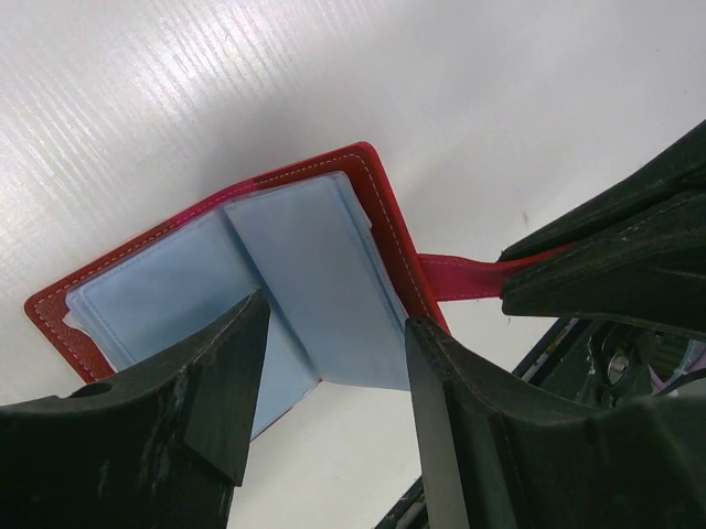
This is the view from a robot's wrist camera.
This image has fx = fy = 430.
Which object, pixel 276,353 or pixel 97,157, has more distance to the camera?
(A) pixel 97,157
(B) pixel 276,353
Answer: B
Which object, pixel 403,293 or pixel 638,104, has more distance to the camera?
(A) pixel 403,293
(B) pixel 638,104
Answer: B
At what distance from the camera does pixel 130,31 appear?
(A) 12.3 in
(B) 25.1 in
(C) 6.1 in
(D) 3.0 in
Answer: C
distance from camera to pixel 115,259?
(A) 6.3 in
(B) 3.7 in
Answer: A
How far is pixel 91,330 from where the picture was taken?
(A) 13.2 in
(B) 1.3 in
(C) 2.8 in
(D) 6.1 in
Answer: D
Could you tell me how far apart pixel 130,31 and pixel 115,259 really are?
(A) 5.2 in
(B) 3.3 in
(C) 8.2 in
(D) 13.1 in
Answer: B
